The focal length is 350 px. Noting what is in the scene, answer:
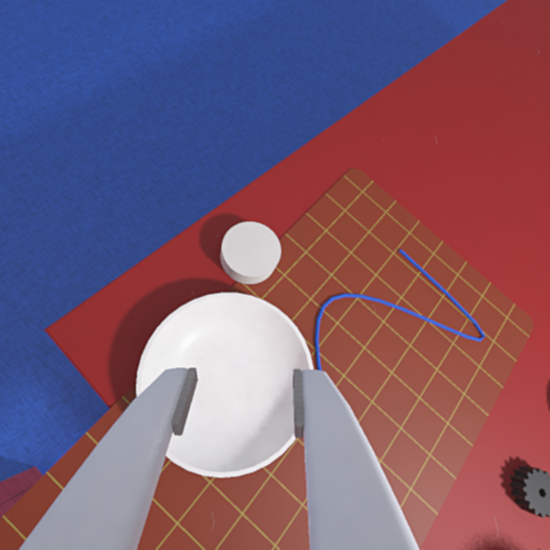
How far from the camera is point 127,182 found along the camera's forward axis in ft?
3.557

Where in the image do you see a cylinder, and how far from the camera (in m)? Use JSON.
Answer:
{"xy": [249, 252], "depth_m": 0.317}

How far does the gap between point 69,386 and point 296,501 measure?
80.9 cm

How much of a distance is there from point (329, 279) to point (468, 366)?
16.4 cm

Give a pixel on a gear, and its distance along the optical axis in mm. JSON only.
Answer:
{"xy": [531, 490], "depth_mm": 310}

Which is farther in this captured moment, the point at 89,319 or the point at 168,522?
the point at 89,319

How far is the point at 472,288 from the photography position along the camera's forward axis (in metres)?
0.381

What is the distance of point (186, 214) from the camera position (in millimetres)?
1090

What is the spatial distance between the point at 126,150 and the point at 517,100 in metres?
1.033

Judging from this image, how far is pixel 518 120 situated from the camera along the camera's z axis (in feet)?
1.588

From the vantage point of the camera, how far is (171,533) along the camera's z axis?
0.259 meters

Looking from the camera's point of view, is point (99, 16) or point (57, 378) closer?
point (57, 378)

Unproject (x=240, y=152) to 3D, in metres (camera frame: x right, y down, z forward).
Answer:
(-0.119, -0.417, 1.201)

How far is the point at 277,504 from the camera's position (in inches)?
10.98

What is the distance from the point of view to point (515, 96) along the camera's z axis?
19.62 inches

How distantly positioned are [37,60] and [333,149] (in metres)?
1.259

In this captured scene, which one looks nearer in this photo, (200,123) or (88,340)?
(88,340)

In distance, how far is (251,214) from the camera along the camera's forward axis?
1.167ft

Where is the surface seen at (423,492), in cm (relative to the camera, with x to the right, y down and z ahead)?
(12.8, 18.8, 30.4)

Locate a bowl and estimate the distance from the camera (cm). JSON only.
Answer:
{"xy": [232, 381], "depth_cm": 29.7}
